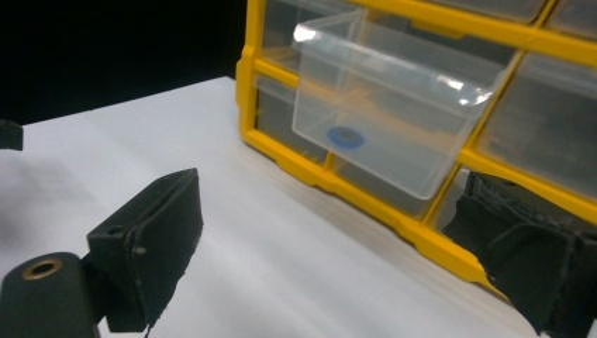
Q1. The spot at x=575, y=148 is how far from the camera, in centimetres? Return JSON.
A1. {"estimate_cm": 21.2}

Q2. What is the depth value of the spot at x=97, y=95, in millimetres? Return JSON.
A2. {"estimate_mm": 444}

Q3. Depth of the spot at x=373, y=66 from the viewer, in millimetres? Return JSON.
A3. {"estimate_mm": 169}

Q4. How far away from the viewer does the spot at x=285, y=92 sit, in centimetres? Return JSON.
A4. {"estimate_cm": 34.4}

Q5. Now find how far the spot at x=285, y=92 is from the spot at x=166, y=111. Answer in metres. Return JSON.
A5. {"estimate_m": 0.215}

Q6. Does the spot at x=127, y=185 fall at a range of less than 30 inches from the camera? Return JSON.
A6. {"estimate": true}

